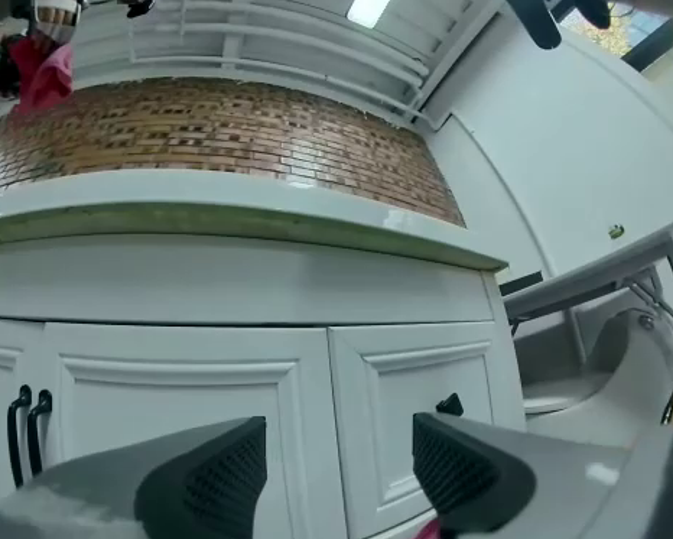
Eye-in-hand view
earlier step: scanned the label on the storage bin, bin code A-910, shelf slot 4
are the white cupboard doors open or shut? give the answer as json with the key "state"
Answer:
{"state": "shut"}
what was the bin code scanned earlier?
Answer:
the bin code scanned earlier was A-910.
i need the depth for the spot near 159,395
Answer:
12.5 cm.
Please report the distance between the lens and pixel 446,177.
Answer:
150.4 cm.
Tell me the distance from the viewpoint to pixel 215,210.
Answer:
17.9 cm.
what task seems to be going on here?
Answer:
maybe wiping down or tidying a kitchen
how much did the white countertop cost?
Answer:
can't tell from the photo
